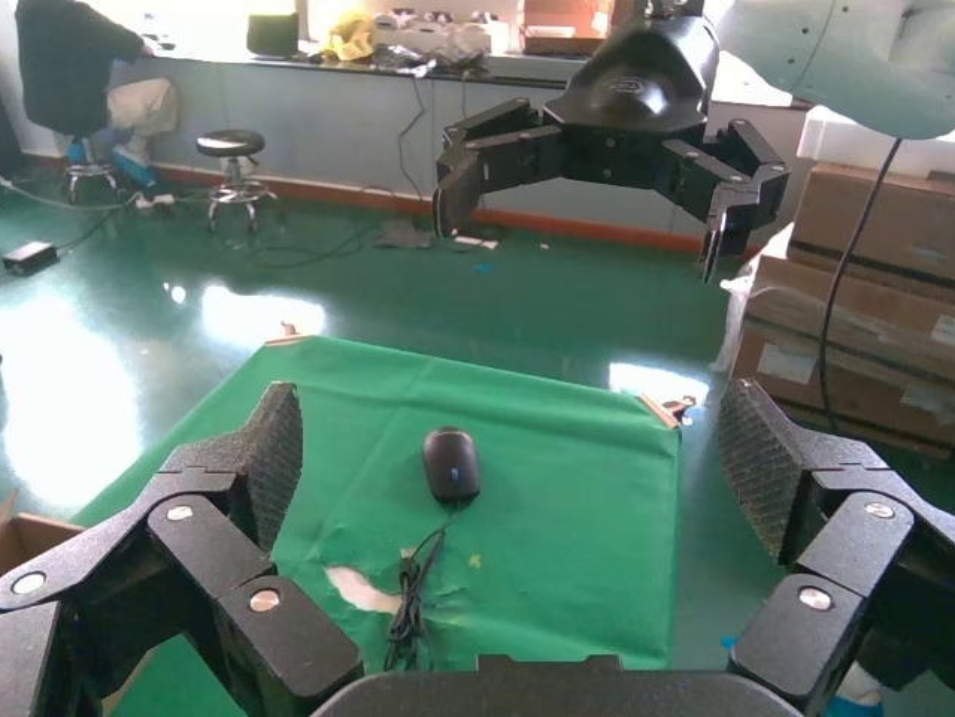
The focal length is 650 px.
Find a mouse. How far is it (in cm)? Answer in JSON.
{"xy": [449, 454], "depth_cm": 66.9}
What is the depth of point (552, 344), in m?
2.152
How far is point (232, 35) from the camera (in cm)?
298.2
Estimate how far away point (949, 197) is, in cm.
136.5
